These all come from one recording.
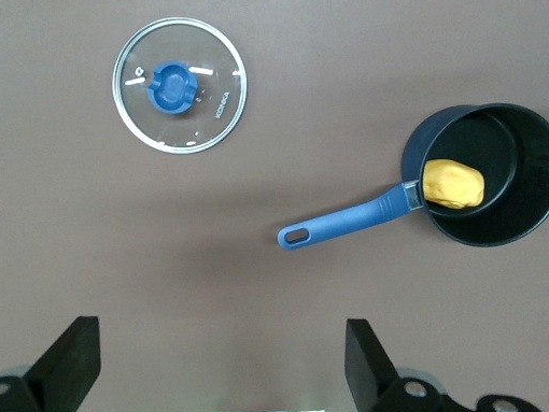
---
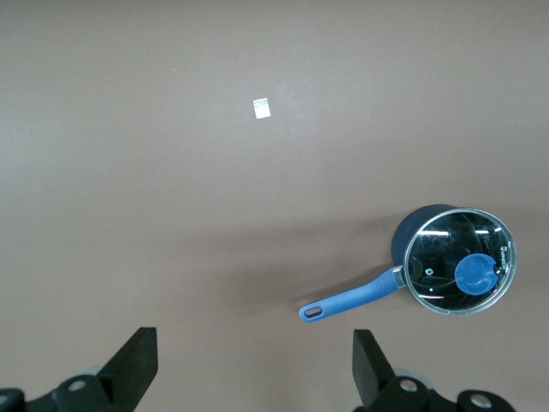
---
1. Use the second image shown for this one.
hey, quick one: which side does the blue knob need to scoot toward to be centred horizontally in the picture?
left
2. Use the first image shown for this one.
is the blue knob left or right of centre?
left
